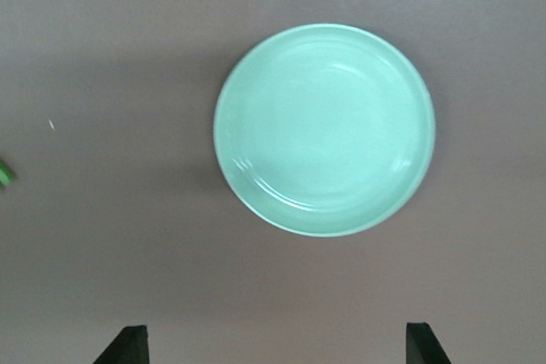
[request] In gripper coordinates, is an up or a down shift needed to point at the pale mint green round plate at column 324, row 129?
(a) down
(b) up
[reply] (b)
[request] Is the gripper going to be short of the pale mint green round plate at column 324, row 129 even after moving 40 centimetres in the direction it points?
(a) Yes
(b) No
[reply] (b)
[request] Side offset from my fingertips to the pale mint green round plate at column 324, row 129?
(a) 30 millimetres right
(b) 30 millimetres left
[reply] (a)
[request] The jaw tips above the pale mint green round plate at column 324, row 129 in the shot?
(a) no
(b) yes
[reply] (a)
